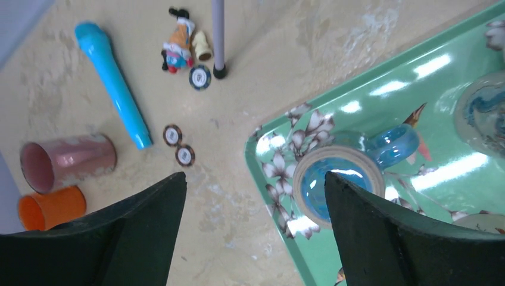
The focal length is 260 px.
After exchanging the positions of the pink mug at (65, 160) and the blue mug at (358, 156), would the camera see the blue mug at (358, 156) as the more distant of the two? Yes
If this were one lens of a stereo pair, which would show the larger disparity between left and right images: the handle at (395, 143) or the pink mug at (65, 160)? The handle
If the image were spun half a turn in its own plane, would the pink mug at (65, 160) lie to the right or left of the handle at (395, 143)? Right
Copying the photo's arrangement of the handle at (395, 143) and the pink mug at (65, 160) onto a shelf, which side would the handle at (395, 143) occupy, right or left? Right
